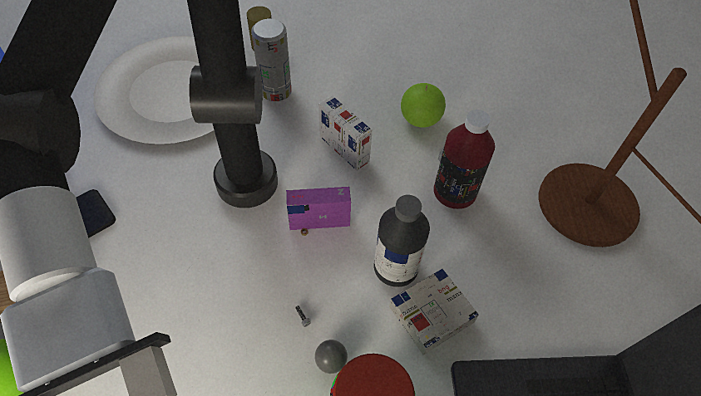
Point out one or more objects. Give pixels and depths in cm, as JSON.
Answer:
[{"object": "box", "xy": [432, 310], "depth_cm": 68.4}, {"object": "bottle", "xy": [465, 161], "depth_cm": 71.5}, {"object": "ball", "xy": [331, 356], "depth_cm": 63.7}]

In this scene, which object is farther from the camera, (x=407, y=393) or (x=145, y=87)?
(x=145, y=87)

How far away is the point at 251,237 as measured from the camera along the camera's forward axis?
769 millimetres

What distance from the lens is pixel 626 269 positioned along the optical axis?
2.481 ft

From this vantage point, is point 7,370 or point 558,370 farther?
point 558,370

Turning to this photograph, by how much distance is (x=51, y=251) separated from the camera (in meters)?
0.376

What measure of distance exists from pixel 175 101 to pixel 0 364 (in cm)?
47.6

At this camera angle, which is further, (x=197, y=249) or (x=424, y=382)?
(x=197, y=249)

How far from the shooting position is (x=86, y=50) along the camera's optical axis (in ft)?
1.446

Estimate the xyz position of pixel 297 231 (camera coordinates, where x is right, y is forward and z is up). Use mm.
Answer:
(-76, 777, -48)

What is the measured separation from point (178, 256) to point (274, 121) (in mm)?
278

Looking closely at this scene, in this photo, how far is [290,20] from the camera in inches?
41.08

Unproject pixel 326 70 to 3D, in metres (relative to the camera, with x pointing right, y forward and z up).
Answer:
(-0.043, 0.968, 0.228)

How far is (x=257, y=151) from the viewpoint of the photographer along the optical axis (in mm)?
746

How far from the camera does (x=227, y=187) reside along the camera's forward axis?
0.775 m

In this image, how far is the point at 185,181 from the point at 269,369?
321mm

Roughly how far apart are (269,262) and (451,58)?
0.516 metres

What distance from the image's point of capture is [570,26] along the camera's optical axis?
1.054 m
